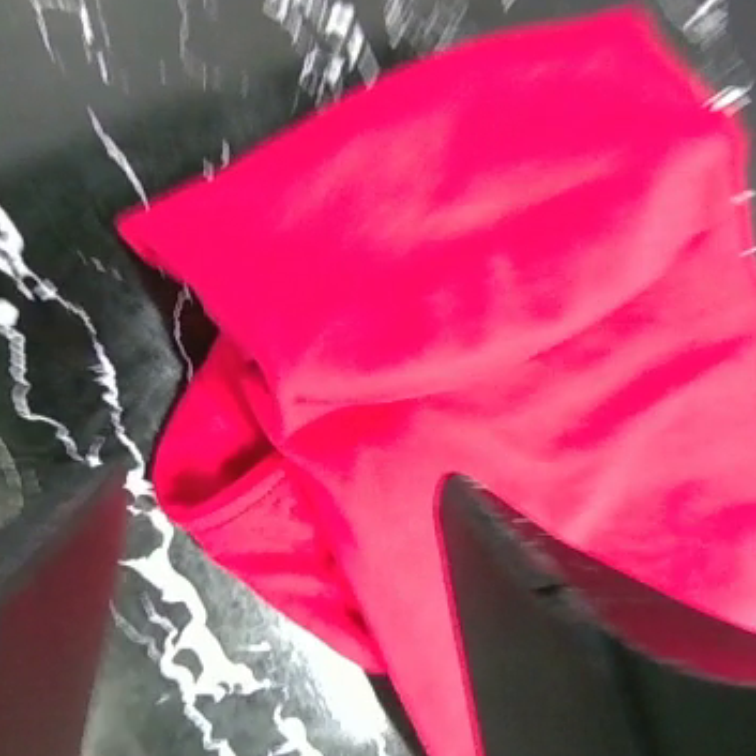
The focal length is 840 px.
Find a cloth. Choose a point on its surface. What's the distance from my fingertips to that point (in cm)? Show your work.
Where the fingertips would meet: at (281, 493), depth ≈ 14.9 cm
Cloth: at (487, 275), depth ≈ 25.4 cm
Forward = object depth − fingertip depth = 25.4 − 14.9 = 10.5 cm
Right of the fingertips ≈ 6.1 cm
Down from the fingertips ≈ -5.3 cm
Straight-line distance = √(forward² + right² + down²) = √(10.5² + 6.1² + (-5.3)²) = 13.2 cm
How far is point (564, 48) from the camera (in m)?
0.27
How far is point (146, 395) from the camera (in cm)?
27.5
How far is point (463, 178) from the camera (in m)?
0.26
